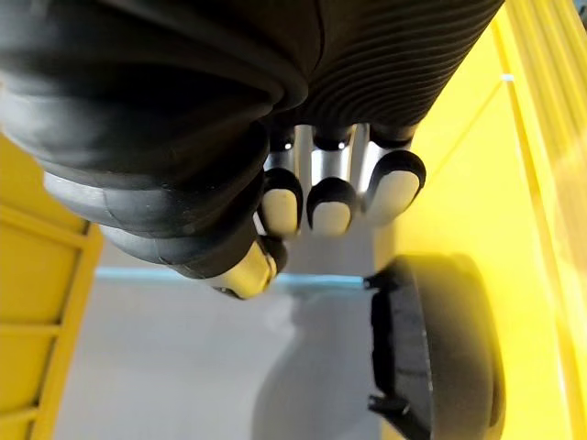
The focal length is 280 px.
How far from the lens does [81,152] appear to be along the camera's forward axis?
0.123ft

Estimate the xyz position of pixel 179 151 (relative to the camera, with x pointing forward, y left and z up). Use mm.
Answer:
(42, 16, 12)

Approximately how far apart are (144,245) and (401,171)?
84 millimetres

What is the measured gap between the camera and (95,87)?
34 mm

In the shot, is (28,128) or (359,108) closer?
(28,128)

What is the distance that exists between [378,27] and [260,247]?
6.3 centimetres

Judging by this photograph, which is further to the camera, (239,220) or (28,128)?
(239,220)

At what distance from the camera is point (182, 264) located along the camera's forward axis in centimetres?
6.2

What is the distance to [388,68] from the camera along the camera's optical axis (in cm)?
6.2

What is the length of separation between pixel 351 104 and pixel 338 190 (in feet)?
0.12

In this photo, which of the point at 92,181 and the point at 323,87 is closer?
the point at 92,181

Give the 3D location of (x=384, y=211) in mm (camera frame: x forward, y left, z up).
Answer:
(113, -40, 9)

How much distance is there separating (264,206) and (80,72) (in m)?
0.07

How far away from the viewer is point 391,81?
2.60 inches

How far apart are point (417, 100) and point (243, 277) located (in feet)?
0.23

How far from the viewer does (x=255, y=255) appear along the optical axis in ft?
0.28

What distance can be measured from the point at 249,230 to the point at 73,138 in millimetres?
41

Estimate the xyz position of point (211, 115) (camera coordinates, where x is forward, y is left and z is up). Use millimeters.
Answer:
(43, 12, 18)

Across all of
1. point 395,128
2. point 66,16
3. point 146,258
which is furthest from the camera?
point 395,128

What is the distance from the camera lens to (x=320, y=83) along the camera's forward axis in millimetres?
67

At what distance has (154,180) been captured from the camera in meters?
0.04

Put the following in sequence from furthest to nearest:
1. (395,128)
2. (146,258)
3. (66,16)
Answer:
(395,128), (146,258), (66,16)

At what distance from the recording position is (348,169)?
11.2 centimetres
